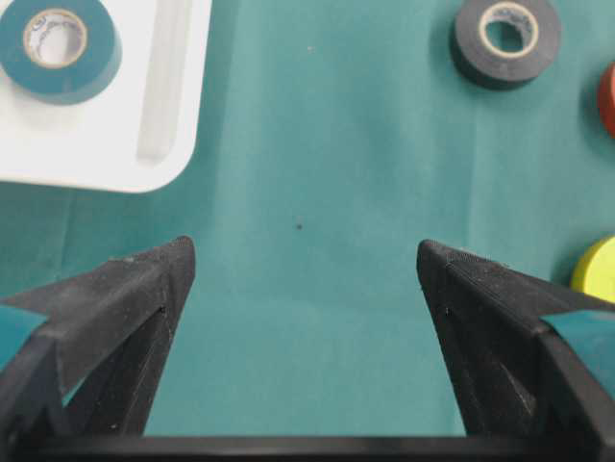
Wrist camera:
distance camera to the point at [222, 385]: 14.2 inches.
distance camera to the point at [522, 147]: 15.3 inches.
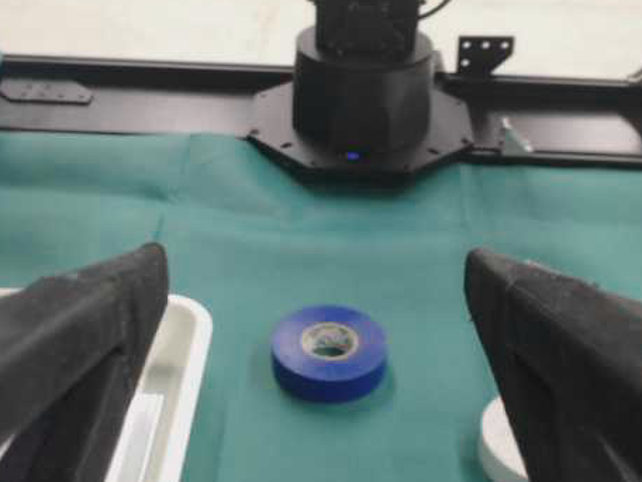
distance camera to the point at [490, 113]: 35.9 inches.
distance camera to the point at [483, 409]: 21.8 inches.
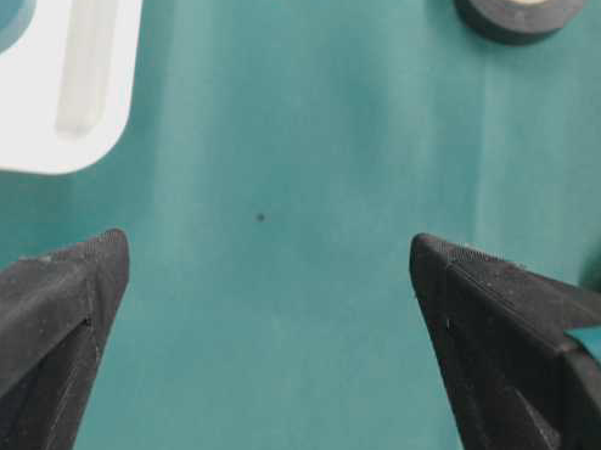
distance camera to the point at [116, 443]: 14.0 inches.
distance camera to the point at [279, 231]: 14.8 inches.
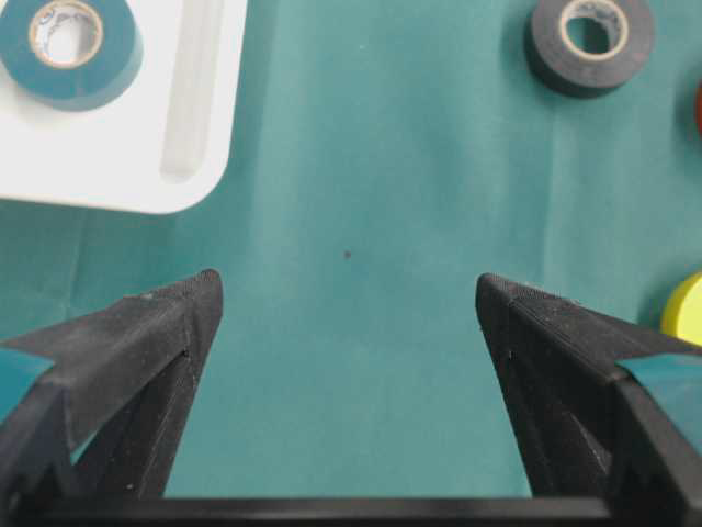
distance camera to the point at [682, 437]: 3.5 inches.
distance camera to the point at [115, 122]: 14.7 inches.
